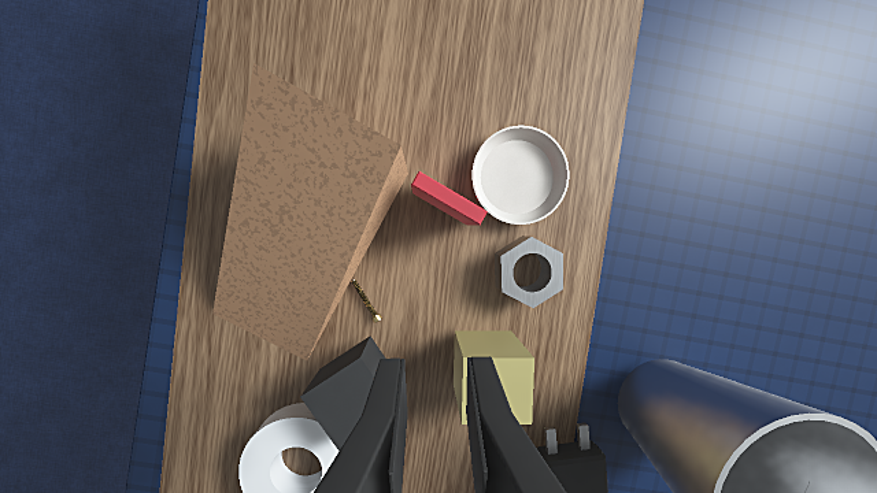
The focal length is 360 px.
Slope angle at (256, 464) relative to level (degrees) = 0
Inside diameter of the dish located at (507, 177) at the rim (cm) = 5.9
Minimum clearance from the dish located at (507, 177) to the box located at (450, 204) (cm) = 0.6
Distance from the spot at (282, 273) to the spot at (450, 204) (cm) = 10.2
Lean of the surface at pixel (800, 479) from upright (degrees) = 8
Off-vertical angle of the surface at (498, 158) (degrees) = 90
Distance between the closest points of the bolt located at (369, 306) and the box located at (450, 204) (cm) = 6.7
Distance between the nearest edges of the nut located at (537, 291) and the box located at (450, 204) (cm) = 2.6
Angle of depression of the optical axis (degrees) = 86
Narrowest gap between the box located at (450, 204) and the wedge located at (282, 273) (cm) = 0.9
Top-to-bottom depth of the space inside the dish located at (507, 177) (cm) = 0.9
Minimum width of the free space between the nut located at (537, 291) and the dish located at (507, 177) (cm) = 0.8
